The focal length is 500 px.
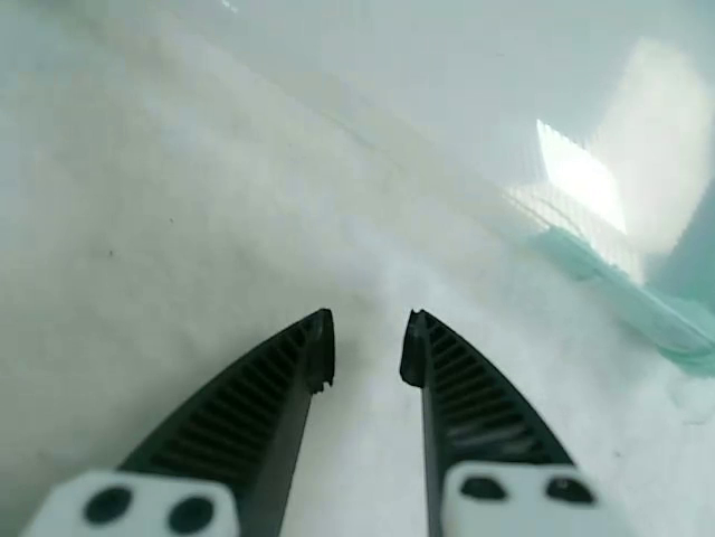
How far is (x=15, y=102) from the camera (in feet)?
0.490

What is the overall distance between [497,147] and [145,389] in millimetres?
129

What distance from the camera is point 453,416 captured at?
95mm

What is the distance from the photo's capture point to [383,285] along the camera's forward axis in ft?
0.503

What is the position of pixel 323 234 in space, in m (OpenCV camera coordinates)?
(-0.014, -0.011, 0.153)

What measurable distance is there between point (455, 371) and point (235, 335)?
70 millimetres

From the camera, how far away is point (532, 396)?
15.4 centimetres

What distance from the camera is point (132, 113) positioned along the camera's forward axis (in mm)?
152

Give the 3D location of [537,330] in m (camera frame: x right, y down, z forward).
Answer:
(0.053, 0.019, 0.156)

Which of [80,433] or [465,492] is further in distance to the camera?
[80,433]

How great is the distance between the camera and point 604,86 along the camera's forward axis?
16.6 centimetres

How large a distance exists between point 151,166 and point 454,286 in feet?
0.322

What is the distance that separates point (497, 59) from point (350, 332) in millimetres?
100

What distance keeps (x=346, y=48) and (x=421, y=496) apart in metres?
0.138

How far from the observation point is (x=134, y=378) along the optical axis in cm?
14.4

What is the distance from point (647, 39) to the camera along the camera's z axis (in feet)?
0.557

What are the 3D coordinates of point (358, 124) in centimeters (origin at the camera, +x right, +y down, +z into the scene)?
(-0.3, -4.5, 15.8)

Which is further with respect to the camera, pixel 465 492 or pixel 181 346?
pixel 181 346

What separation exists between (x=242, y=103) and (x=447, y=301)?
87 millimetres

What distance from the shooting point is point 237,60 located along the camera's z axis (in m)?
0.156

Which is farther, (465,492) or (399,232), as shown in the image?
(399,232)
